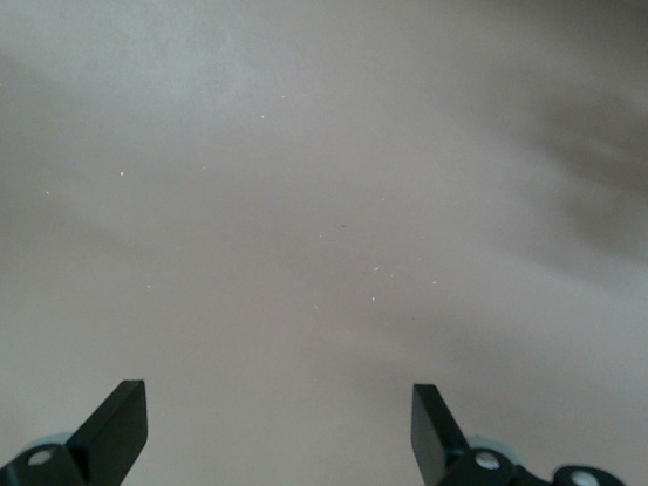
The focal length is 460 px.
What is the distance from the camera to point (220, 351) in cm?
59.6

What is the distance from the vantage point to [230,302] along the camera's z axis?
584mm

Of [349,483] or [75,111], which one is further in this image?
[349,483]

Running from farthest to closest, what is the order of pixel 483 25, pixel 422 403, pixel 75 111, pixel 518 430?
pixel 518 430
pixel 75 111
pixel 483 25
pixel 422 403

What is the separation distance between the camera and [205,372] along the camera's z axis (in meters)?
0.601

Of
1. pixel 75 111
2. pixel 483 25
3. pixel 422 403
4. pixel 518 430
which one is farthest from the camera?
pixel 518 430

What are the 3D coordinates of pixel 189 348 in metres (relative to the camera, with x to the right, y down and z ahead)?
(-0.178, 0.139, 0.597)

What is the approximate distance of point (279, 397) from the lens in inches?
23.73

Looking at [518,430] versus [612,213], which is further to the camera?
[518,430]

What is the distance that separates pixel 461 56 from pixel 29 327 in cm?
65.3

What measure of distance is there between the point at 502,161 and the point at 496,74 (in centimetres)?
10.1

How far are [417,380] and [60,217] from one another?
1.665 ft

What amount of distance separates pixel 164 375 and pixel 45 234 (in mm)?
242

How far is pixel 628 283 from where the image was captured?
1.836 ft

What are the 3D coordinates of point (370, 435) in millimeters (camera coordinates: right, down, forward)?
(61, 254, 606)

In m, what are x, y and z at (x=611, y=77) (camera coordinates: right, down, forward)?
(0.332, -0.191, 0.522)

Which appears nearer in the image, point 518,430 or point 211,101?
point 211,101

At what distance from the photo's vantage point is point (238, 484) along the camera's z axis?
24.63 inches

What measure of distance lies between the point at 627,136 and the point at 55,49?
69.7cm

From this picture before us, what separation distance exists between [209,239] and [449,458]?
49.3 centimetres

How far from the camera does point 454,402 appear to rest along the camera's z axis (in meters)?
0.594

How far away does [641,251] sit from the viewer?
55.3 cm

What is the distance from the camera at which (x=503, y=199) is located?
55.0 cm
